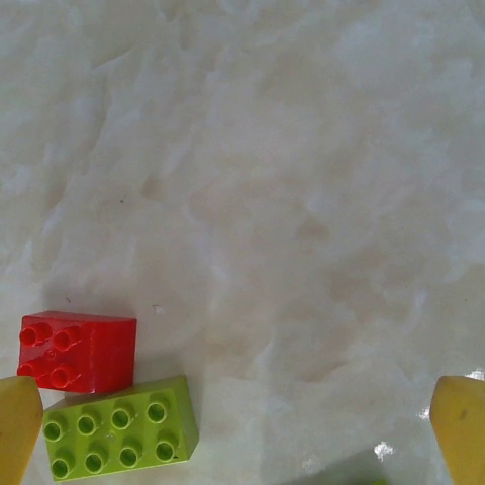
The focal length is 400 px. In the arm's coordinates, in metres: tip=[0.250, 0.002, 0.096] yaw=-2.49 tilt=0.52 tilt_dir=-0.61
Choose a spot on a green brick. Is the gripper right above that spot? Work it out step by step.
Green brick: pixel (118, 427)
Where the gripper would land: (269, 332)
Error right in the image ≈ -0.061 m
Error up in the image ≈ -0.037 m
Image right, in the arm's axes = (cos(yaw), sin(yaw)) = (cos(-2.49), sin(-2.49)) = (-0.795, -0.606)
Image up, in the arm's axes = (-sin(yaw), cos(yaw)) = (0.606, -0.795)
Move = error right × image right + error up × image up = -0.061 × (-0.795, -0.606) + (-0.037) × (0.606, -0.795) = (0.026, 0.066) m
New position = tip + move = (0.250, 0.002) + (0.026, 0.066) = (0.276, 0.068) m
Length of the move = √(0.026² + 0.066²) = 0.071 m
Lined up (within 0.02 m)? 0.071 ≥ 0.02, so no
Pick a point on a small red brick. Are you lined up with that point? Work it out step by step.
Small red brick: pixel (78, 351)
Where the gripper would land: (269, 332)
Error right in the image ≈ -0.081 m
Error up in the image ≈ -0.006 m
Image right, in the arm's axes = (cos(yaw), sin(yaw)) = (cos(-2.49), sin(-2.49)) = (-0.795, -0.606)
Image up, in the arm's axes = (-sin(yaw), cos(yaw)) = (0.606, -0.795)
Move = error right × image right + error up × image up = -0.081 × (-0.795, -0.606) + (-0.006) × (0.606, -0.795) = (0.061, 0.054) m
New position = tip + move = (0.250, 0.002) + (0.061, 0.054) = (0.311, 0.056) m
Length of the move = √(0.061² + 0.054²) = 0.081 m
Lined up (within 0.02 m)? 0.081 ≥ 0.02, so no
